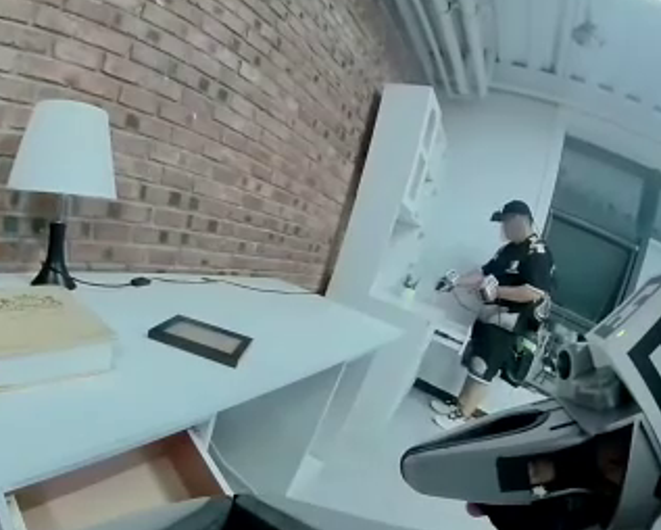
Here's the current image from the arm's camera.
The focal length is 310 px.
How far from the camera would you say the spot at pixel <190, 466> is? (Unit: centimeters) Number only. 40.2
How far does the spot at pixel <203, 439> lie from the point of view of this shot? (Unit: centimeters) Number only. 41.6
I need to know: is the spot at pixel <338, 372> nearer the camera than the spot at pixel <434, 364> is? Yes
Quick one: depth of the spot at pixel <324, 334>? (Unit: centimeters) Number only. 77.0
